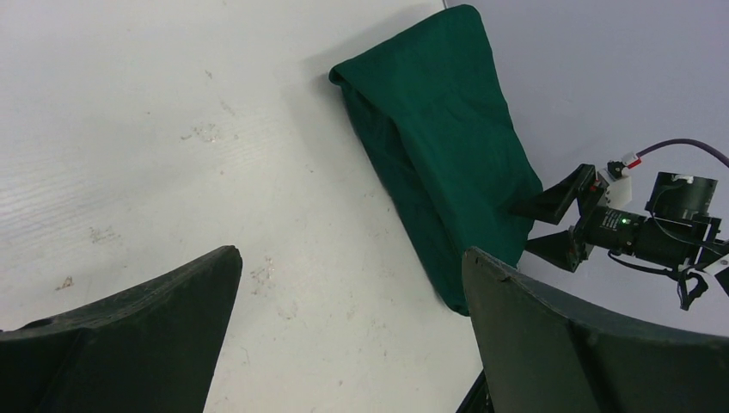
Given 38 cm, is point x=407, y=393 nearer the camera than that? No.
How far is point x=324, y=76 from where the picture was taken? The camera is 44.2 cm from point x=324, y=76.
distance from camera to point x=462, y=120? Around 53.1 cm.
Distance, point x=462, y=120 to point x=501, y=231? 18.3 cm
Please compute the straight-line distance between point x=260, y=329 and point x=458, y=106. Around 38.9 cm, point to point.
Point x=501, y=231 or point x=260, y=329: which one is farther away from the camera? Point x=501, y=231 lies farther out.
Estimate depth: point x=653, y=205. Around 45.8 cm.
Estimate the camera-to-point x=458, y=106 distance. It's roughly 52.4 cm from the lens.
